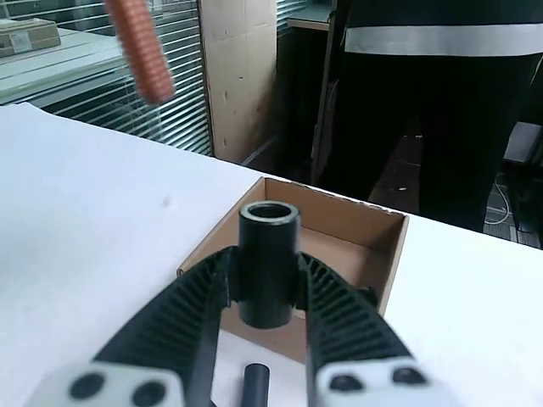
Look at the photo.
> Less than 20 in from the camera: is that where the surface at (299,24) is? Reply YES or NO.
NO.
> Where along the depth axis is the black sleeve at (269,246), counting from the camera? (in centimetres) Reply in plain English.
The black sleeve at (269,246) sits 12.9 cm from the camera.
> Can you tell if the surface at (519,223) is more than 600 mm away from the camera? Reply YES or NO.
YES.
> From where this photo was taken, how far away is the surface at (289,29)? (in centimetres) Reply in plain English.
Along the camera's viewing axis, the surface at (289,29) is 138.5 cm out.
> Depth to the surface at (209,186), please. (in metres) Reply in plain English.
The range from the camera to the surface at (209,186) is 0.470 m.
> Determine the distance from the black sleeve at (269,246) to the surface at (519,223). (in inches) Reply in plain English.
The distance from the black sleeve at (269,246) to the surface at (519,223) is 63.6 in.
